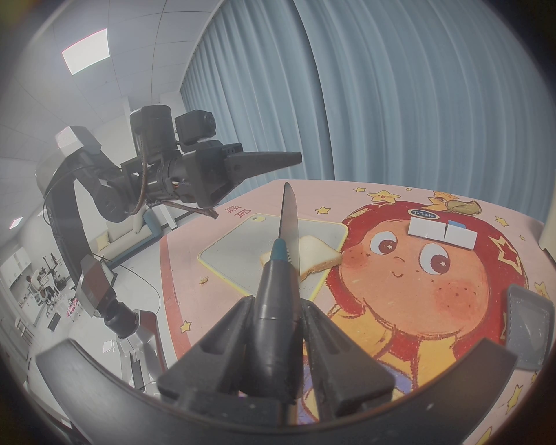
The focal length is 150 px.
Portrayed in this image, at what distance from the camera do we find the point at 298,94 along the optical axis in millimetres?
858

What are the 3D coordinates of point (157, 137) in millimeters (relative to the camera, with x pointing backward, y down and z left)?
(-135, -101, 145)

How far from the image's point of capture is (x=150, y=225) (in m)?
2.369

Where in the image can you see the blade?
(288, 227)

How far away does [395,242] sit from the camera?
200mm

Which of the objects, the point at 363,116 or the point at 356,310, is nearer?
the point at 356,310

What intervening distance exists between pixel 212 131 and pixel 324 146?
0.997m

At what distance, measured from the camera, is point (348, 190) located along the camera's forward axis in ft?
1.366

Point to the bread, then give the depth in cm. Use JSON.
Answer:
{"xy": [316, 255], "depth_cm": 21.0}

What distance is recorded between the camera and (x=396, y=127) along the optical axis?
0.591 metres

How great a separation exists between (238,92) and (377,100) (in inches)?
51.76

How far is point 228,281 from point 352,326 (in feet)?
0.602

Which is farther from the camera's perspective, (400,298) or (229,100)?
(229,100)

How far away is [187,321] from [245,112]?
1.705 metres

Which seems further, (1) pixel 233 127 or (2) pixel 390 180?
(1) pixel 233 127

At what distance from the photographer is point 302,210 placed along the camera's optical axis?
37.8cm

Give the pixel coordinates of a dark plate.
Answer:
(530,325)

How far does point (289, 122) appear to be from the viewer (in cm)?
106.0

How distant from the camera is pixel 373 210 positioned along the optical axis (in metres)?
0.293

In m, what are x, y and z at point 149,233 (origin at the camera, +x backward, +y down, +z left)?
(-2.379, 0.231, 2.515)
